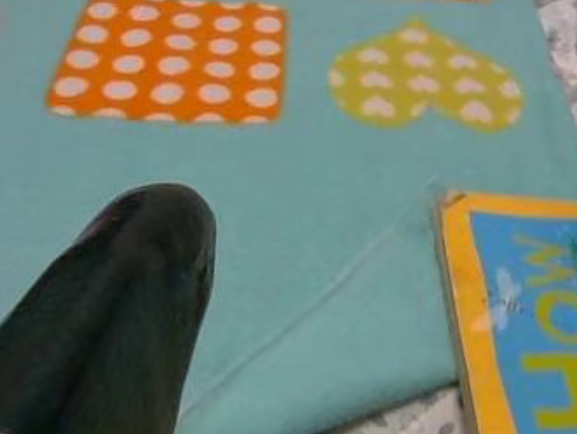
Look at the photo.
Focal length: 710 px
- measured depth of the spot at (14,211): 37 centimeters.
- the spot at (394,154) z distance from camera: 41 centimeters.
- the spot at (161,370) distance from viewpoint: 8 centimeters.
- viewer distance to the spot at (81,166): 39 centimeters.
